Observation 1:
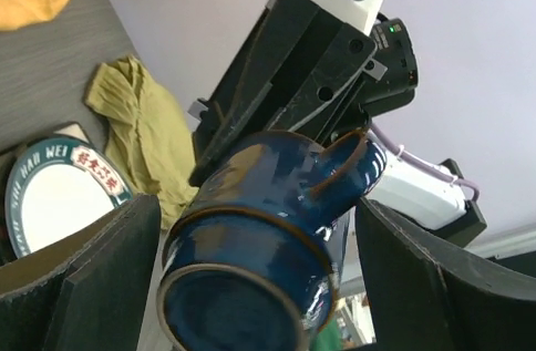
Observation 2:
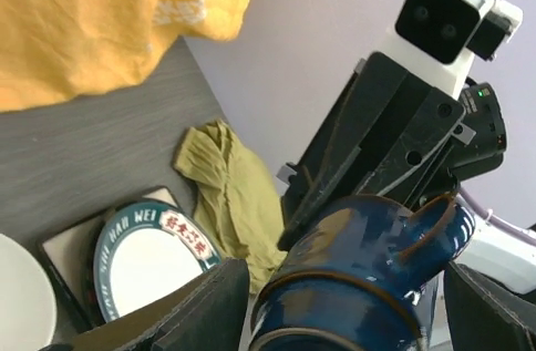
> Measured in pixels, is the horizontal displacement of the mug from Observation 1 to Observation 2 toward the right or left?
right
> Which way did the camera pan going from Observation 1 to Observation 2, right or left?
left
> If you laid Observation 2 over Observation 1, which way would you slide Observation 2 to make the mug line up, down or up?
up
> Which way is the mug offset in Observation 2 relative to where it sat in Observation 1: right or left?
right
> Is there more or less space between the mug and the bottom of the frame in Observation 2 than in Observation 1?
less
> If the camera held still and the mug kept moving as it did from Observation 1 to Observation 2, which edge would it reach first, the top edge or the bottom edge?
the bottom edge
